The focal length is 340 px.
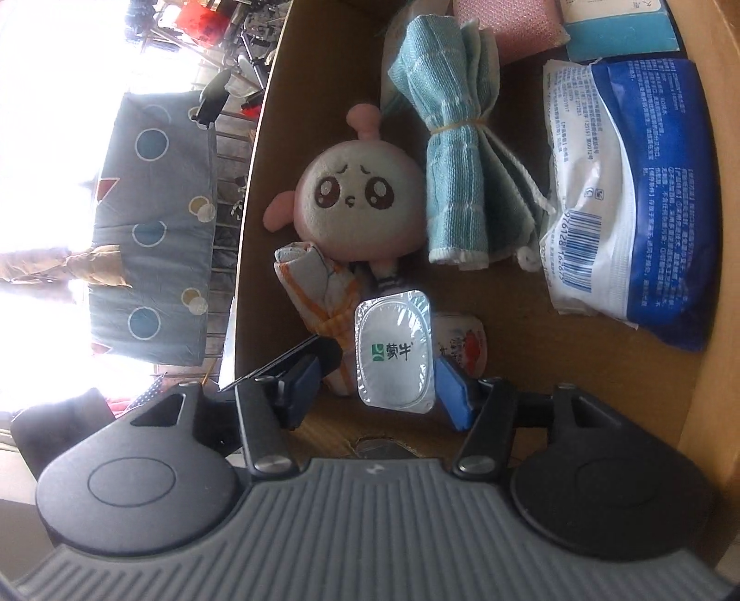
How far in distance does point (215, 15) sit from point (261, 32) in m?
0.364

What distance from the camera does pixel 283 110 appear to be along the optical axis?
0.787ft

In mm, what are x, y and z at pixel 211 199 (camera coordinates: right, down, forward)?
(-1156, -605, 2189)

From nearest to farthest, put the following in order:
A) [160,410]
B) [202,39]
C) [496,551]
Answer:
[496,551]
[160,410]
[202,39]

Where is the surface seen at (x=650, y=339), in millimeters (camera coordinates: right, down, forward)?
(127, 25, 122)

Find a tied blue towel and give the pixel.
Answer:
(457, 153)

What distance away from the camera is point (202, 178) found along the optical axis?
2.123m

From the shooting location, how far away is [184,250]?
6.965 feet

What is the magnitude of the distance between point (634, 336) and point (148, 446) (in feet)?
0.606

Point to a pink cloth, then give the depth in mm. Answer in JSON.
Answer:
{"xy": [509, 27], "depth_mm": 162}

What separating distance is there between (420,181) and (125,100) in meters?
2.548

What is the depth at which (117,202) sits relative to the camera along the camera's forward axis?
174.9cm

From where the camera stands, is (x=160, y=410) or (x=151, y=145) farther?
(x=151, y=145)

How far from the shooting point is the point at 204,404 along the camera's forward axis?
3.05 inches

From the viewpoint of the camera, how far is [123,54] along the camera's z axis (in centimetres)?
153.0

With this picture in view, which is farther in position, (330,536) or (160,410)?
(160,410)

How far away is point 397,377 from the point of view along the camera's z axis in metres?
0.129

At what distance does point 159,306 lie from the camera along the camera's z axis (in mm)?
2051

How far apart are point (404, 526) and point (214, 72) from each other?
284.8cm

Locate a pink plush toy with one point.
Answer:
(361, 193)
